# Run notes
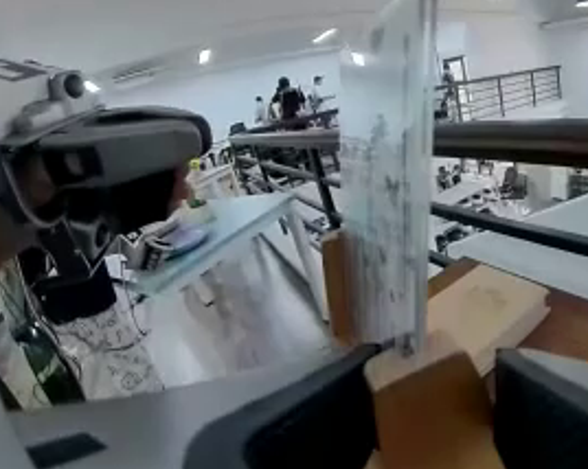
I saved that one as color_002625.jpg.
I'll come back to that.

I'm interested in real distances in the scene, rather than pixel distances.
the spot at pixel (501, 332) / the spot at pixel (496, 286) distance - 10.7 cm.
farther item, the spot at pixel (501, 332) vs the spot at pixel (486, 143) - The spot at pixel (486, 143).
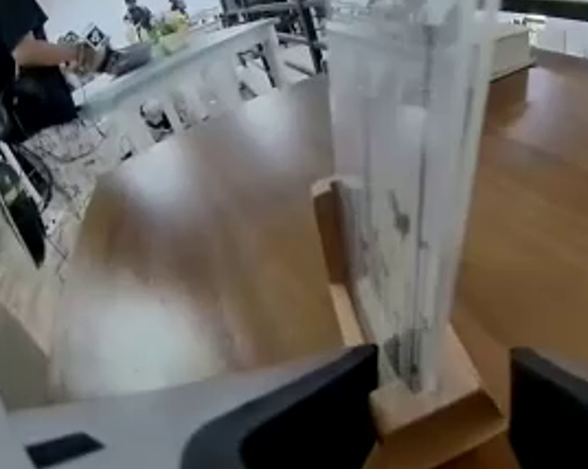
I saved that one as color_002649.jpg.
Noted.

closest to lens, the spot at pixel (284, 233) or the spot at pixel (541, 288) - The spot at pixel (541, 288).
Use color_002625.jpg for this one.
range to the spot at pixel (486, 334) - 39.6 cm.
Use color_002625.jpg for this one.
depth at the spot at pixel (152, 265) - 129.2 cm.
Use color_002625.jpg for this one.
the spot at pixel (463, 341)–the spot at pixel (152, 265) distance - 114.7 cm.
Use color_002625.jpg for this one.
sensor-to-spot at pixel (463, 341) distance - 40.8 cm.
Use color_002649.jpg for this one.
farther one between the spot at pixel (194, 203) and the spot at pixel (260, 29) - The spot at pixel (260, 29).
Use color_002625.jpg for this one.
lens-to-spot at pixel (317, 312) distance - 202.2 cm.
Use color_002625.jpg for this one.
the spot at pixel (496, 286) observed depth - 46.8 cm.
